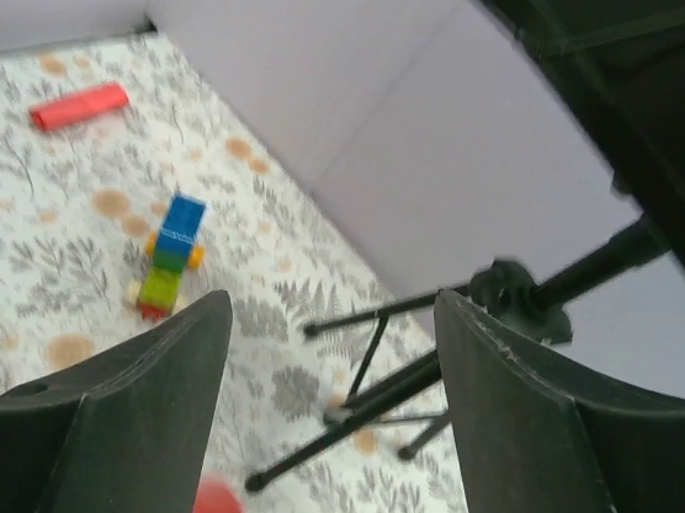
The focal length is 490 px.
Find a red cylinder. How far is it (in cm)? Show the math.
Position in the image: (88, 103)
Endpoints: (33, 121), (124, 91)
Apparent size = sqrt((124 - 33)**2 + (121 - 91)**2) = 96 px
Real size ~ 11.7 cm
Depth = focal length * real size / apparent size = 490 * 11.7 / 96 = 59.7 cm
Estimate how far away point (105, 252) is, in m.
0.525
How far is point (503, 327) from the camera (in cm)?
11.3
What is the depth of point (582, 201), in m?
0.487
